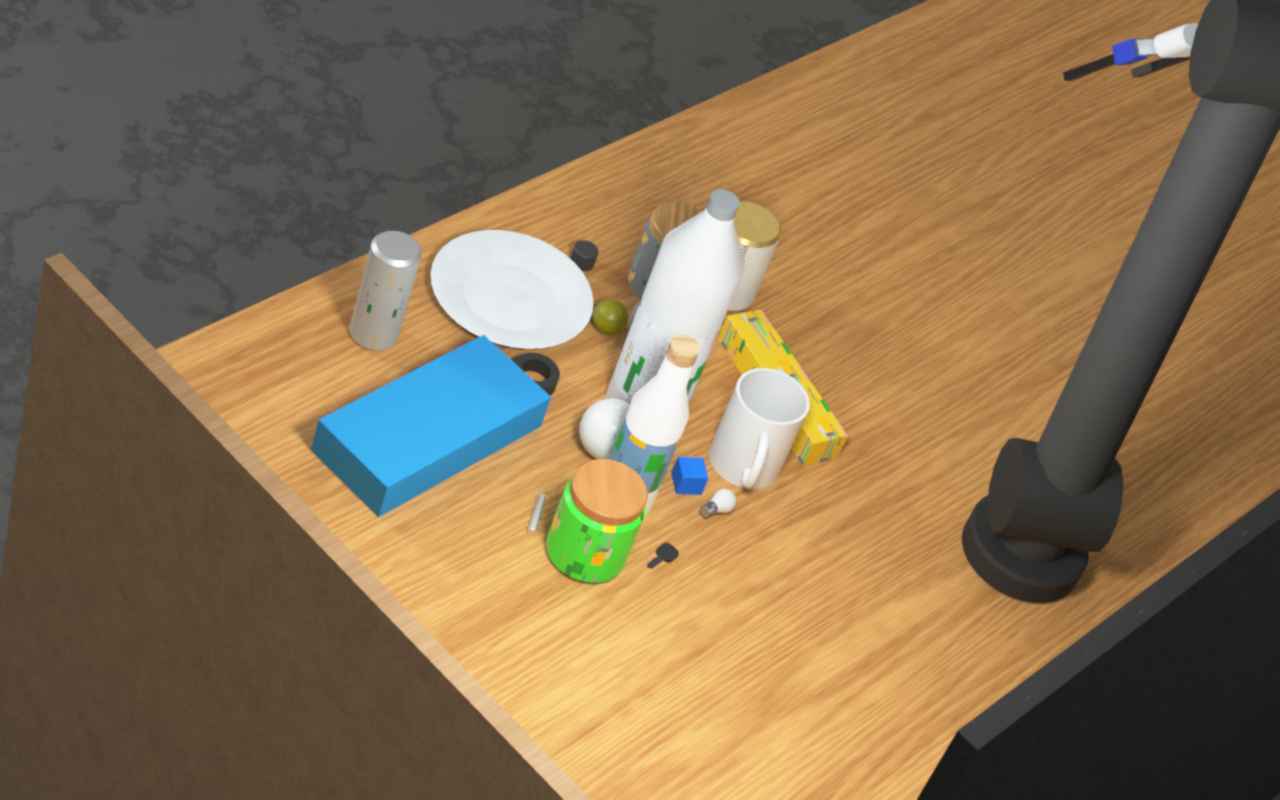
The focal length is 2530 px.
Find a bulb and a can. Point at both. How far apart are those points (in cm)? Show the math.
Bulb: at (719, 503), depth: about 265.4 cm
Can: at (385, 290), depth: about 263.3 cm
Difference across the image: about 41.3 cm
Depth difference = 265.4 - 263.3 = 2.1 cm
Straight-line distance = sqrt(difference across the image^2 + depth difference^2) = sqrt(41.3^2 + 2.1^2) = 41.4 cm
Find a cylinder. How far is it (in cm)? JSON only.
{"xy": [584, 255], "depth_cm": 285.8}
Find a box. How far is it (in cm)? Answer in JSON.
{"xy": [771, 352], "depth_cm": 280.8}
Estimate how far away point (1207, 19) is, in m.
2.362
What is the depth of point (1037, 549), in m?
2.681
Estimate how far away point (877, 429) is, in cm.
282.5
